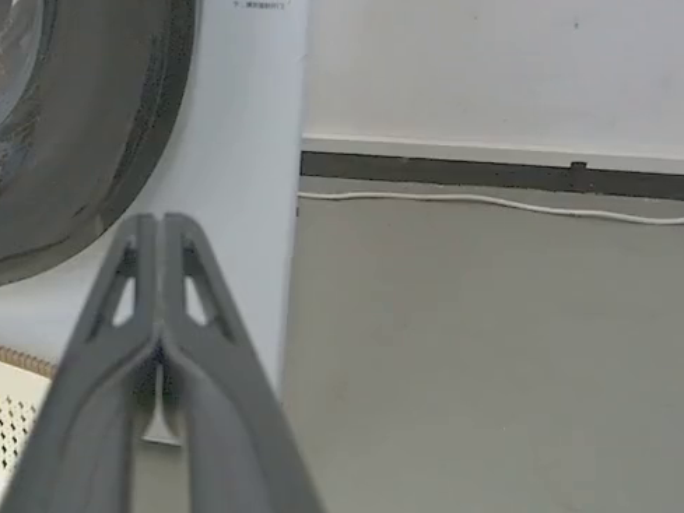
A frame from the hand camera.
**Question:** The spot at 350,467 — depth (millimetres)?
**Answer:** Maybe 700 mm.

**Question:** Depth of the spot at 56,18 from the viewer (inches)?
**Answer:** It's about 14.3 in away.

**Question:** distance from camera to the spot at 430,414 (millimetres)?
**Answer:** The spot at 430,414 sits about 767 mm away.

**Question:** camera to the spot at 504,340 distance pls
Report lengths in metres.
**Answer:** 0.863 m, roughly.

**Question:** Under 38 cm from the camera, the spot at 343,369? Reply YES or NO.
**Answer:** NO

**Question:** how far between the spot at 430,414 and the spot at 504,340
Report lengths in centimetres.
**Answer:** Looks like 14.8 cm.

